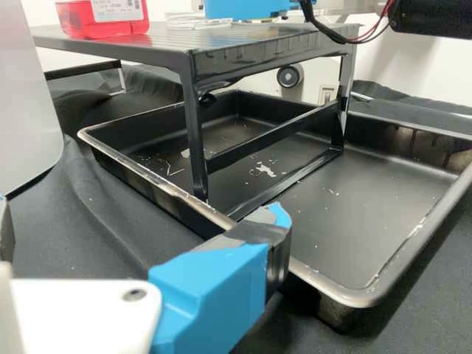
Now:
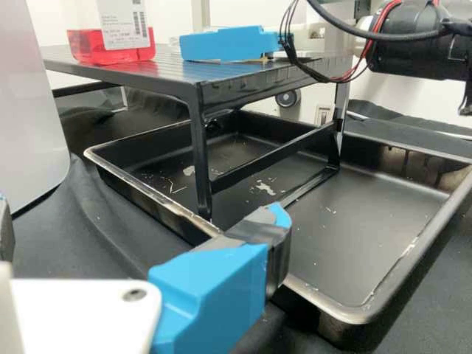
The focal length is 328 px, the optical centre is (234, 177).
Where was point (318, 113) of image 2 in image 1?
[322, 94]
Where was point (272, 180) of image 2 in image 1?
[273, 162]
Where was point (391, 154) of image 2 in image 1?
[398, 134]
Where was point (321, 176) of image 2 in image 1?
[324, 158]
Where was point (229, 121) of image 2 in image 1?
[229, 103]
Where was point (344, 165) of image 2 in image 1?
[348, 146]
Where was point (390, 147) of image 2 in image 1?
[397, 126]
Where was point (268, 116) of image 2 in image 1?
[270, 97]
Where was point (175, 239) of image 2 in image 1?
[170, 221]
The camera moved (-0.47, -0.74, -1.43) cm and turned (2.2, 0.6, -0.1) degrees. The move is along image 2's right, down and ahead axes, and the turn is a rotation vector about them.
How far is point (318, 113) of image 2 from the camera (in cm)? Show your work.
In image 1: (322, 94)
Lens distortion: small
With the camera's turn undone = (322, 94) rotated by (-2.2, -0.6, 0.1) degrees = (318, 108)
Parallax in y = 108 − 113 = -5 px, too small to triangulate
Depth by eye ≈ 58.7 cm
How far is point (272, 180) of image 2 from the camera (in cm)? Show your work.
In image 1: (273, 162)
Lens distortion: small
With the camera's turn undone = (273, 162) rotated by (-2.2, -0.6, 0.1) degrees = (269, 175)
Parallax in y = 175 − 180 = -5 px, too small to triangulate
Depth by eye ≈ 43.5 cm
